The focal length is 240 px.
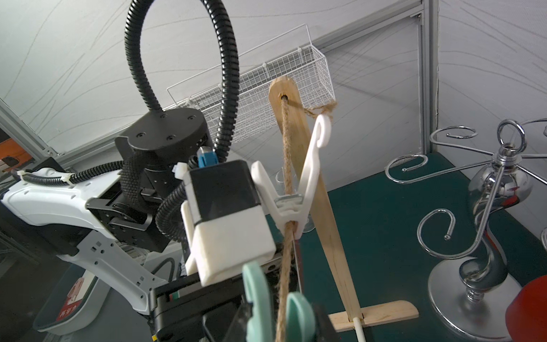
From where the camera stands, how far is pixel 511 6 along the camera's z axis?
38.1cm

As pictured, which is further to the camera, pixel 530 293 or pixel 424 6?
pixel 424 6

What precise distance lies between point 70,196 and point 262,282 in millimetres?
322

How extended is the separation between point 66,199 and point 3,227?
14.8 centimetres

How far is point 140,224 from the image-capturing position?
0.253 metres

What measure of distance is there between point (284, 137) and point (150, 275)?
0.442 metres

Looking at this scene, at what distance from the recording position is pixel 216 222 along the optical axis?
0.109 metres

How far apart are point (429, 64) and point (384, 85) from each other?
106 millimetres

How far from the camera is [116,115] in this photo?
63.0cm

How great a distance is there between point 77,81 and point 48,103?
0.332 ft

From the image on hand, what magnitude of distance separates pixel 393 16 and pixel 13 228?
30.66 inches

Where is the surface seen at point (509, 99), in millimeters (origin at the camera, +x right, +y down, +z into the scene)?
(427, -119, 431)

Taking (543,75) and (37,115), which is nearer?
(543,75)

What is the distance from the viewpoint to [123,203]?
0.255 meters

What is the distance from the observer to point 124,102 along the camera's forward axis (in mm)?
614

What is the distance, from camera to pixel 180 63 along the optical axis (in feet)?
1.903

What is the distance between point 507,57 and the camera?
41.4 cm

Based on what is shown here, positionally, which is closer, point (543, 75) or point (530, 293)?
point (530, 293)

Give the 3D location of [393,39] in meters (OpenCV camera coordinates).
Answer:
(0.285, -0.290, 0.579)

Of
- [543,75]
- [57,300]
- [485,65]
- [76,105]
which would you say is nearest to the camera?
[543,75]

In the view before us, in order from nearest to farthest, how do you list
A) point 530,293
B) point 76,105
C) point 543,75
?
point 530,293, point 543,75, point 76,105

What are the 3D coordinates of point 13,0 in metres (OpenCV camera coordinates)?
(-0.512, -0.309, 0.498)

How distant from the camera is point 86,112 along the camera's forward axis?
621mm
